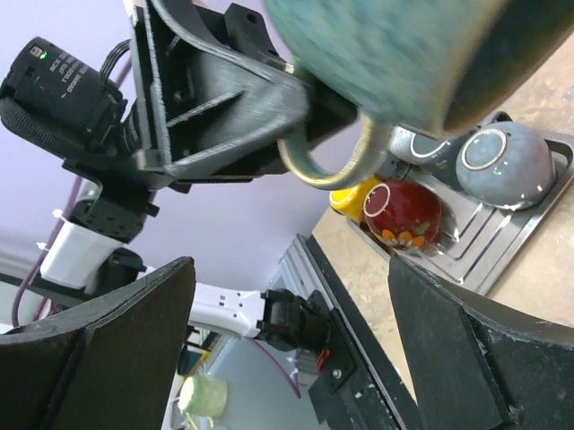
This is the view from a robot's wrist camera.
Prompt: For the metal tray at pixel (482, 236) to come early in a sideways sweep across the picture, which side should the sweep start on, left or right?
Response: right

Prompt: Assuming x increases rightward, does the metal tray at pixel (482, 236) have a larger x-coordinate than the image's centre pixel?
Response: yes

